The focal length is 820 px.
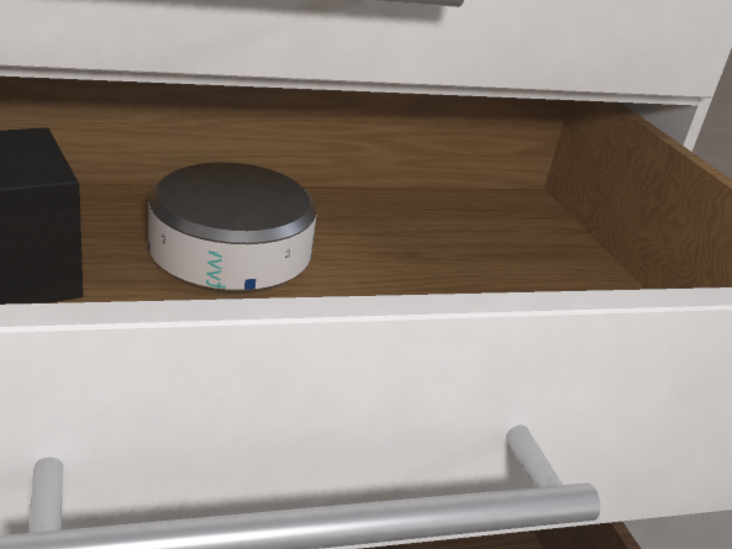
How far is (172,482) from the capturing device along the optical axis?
241 millimetres

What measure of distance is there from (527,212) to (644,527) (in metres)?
1.358

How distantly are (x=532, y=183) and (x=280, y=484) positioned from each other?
360mm

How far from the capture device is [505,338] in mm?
246

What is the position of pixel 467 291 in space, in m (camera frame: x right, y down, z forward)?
(0.053, 0.009, 0.434)

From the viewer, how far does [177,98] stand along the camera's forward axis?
1.518ft

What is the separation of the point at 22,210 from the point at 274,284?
0.400 ft

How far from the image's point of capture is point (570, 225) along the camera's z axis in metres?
0.523

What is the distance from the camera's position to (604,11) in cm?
38.5

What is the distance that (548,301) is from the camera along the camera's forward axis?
250 millimetres

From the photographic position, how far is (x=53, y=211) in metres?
0.347

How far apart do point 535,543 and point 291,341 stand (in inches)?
16.29

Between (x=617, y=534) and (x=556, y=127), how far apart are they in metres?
0.254

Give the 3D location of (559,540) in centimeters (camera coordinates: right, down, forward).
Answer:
(12.8, 17.7, 55.4)

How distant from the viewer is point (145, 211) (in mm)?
456

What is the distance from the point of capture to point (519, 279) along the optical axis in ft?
1.489

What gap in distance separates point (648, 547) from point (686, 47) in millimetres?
1446

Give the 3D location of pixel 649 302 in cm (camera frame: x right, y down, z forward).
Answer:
(8.7, 0.9, 25.9)
